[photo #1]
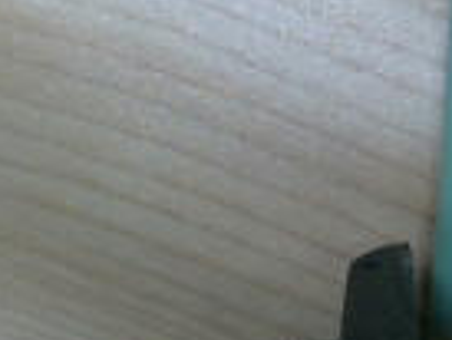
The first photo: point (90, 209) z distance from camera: 12.2 cm.
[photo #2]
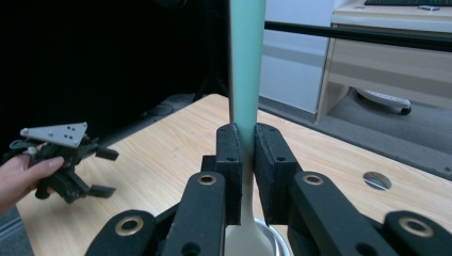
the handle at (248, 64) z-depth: 8.6 cm.
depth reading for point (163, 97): 190.3 cm.
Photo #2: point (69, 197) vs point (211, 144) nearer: Point (69, 197).
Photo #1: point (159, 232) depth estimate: 11.9 cm.
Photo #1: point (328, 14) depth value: 11.2 cm.
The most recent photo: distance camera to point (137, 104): 173.5 cm.
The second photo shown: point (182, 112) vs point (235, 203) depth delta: 64.5 cm.
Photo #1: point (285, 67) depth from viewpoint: 11.4 cm.
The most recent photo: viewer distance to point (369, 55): 131.6 cm.
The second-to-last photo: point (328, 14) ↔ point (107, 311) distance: 5.9 cm.
